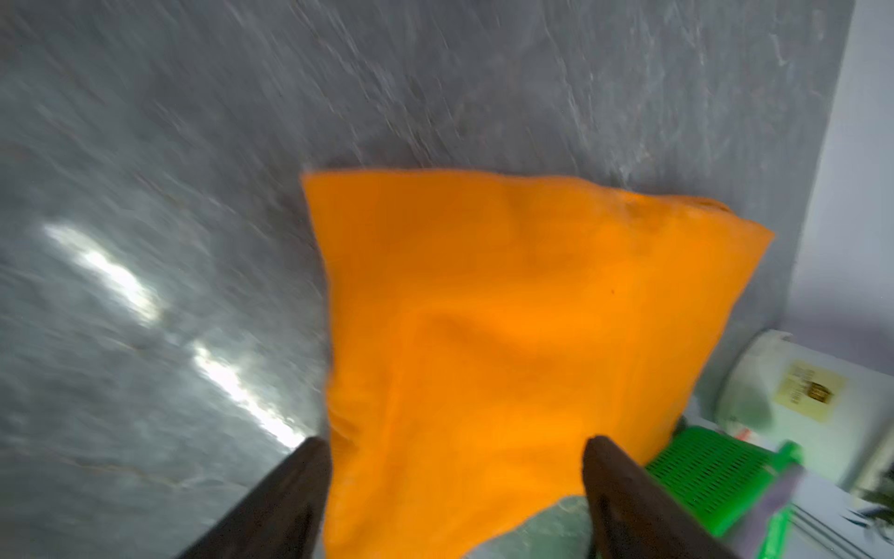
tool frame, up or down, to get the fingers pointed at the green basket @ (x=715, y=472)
down
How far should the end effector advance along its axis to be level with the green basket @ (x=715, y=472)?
11.9 cm
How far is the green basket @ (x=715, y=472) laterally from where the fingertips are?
right 24.8 cm
